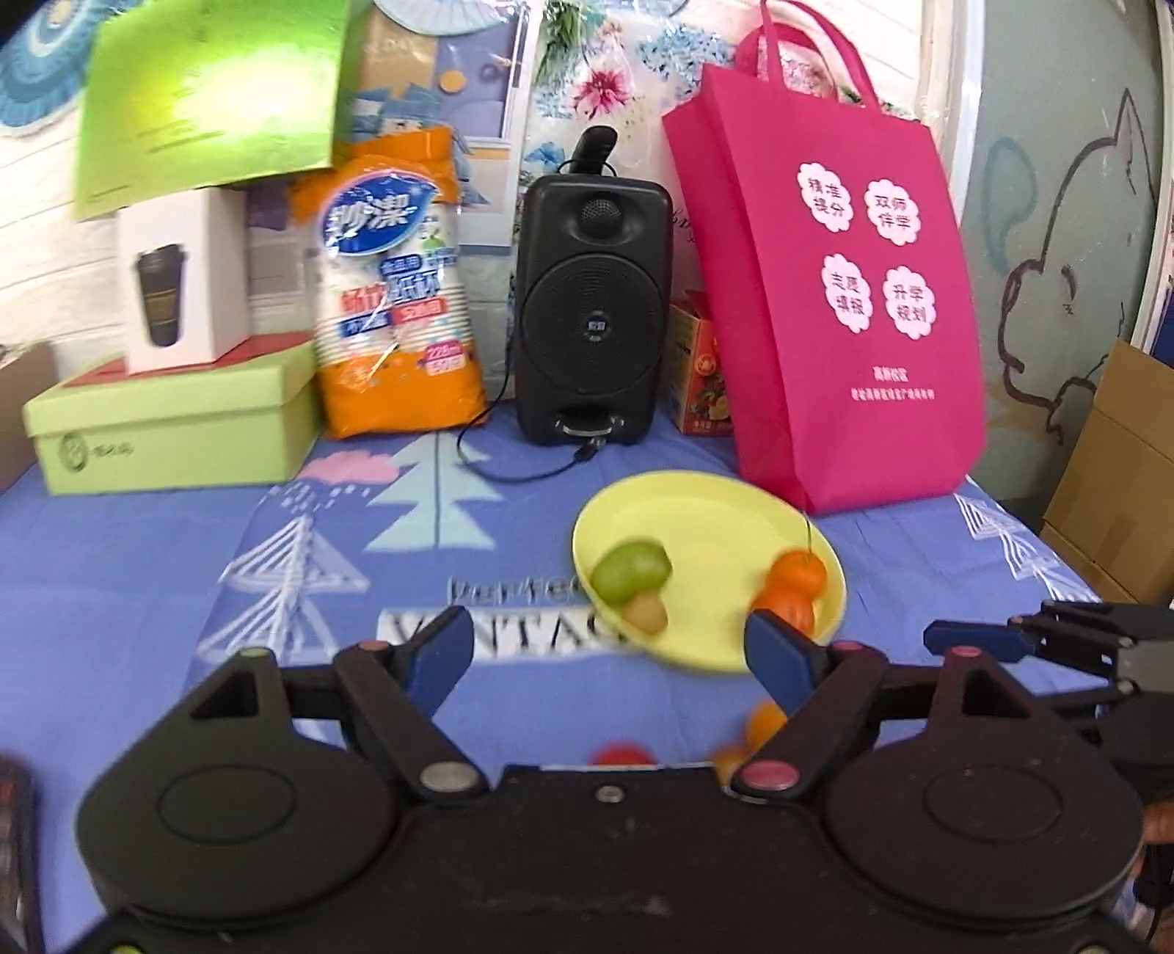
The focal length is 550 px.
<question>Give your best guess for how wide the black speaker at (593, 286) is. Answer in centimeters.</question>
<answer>Maybe 12.5 cm.</answer>
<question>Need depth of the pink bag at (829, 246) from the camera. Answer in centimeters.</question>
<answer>42.8 cm, roughly.</answer>
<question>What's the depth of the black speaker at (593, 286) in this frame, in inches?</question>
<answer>Close to 16.4 in.</answer>
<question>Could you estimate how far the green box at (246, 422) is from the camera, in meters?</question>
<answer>0.349 m.</answer>
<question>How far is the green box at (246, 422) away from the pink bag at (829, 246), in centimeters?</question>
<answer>Roughly 50.7 cm in a straight line.</answer>
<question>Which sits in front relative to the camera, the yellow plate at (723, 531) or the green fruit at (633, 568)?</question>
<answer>Looks like the green fruit.</answer>
